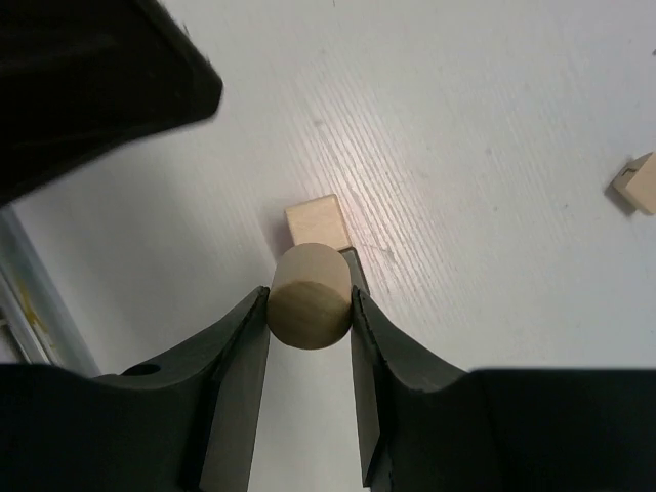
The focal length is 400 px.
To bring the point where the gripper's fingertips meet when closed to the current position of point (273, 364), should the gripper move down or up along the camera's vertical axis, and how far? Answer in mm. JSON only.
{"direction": "down", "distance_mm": 60}

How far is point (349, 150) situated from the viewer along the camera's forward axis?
0.899 ft

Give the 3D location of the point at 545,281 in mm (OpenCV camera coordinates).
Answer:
(159, 21, 291)

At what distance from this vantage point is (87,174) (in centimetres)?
25.9

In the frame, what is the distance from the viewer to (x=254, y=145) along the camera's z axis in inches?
10.55

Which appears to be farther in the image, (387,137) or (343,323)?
(387,137)

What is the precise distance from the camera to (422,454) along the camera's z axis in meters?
0.06

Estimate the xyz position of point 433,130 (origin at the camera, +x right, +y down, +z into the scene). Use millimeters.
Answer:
(73, -85, 279)

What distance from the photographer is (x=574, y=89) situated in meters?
0.29

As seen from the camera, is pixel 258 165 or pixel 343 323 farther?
pixel 258 165

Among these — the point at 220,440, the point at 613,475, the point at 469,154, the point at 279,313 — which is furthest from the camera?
the point at 469,154

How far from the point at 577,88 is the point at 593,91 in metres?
0.01

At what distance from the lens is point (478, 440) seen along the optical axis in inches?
1.45

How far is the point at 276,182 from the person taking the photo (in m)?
0.27

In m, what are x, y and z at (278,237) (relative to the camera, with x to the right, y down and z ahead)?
(-0.034, -0.010, 0.272)

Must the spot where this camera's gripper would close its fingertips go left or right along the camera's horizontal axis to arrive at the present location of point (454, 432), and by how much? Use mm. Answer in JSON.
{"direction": "right", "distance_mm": 20}

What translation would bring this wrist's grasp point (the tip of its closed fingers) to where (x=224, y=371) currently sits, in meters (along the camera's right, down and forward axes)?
(-0.015, 0.008, -0.068)

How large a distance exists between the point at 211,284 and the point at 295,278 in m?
0.16

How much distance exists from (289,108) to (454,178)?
0.407 ft

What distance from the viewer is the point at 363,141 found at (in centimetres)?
27.5

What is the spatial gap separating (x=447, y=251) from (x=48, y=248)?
267 mm

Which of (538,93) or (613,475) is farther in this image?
(538,93)

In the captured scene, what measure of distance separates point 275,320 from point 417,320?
0.570 ft

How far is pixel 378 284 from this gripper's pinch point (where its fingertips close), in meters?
0.14

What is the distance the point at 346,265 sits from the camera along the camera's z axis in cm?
15.0

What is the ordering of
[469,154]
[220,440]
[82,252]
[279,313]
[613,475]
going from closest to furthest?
[613,475], [220,440], [279,313], [82,252], [469,154]

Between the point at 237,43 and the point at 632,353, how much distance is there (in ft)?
1.19
